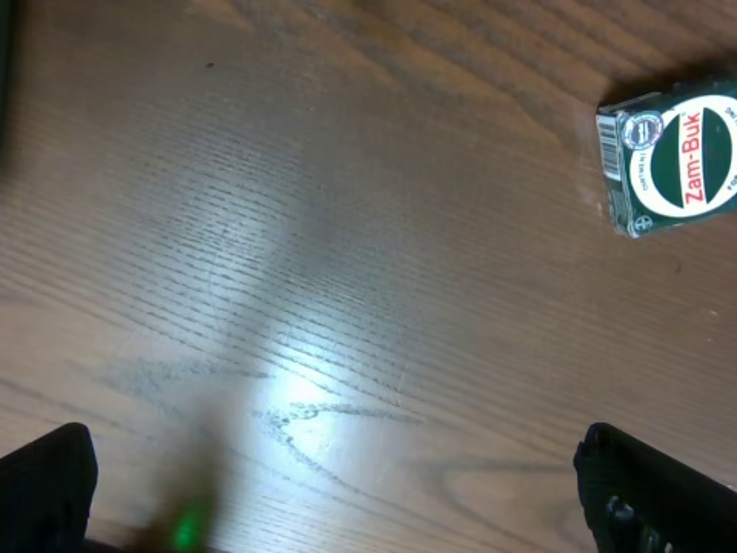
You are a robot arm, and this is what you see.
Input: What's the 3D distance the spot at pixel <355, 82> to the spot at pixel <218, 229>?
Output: Close to 0.105 meters.
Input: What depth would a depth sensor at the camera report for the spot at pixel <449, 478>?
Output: Roughly 0.341 meters from the viewpoint.
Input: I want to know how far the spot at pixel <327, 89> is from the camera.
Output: It's roughly 0.244 meters from the lens.
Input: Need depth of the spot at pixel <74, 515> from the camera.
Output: Maybe 0.085 meters.
